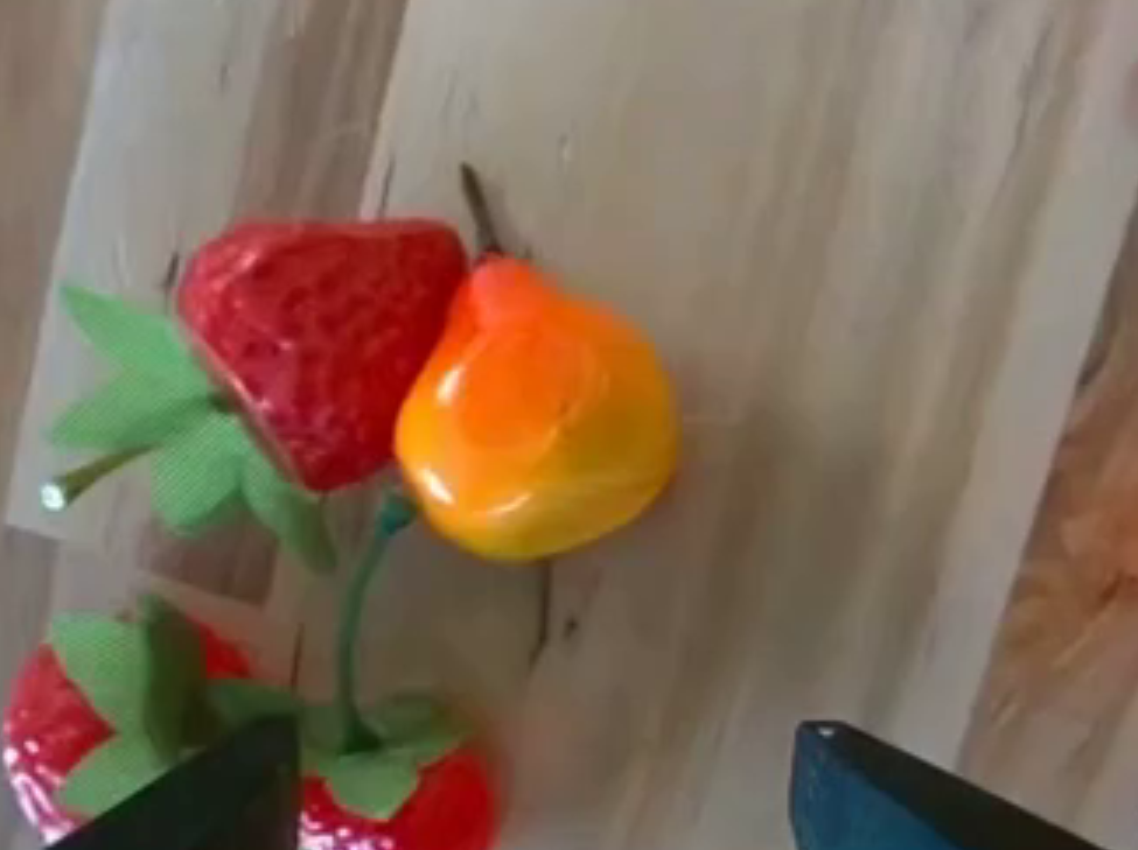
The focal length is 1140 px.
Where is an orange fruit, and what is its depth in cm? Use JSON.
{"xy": [533, 431], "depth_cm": 11.3}
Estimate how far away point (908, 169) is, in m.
0.13
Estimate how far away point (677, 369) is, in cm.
13.6
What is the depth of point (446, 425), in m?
0.12
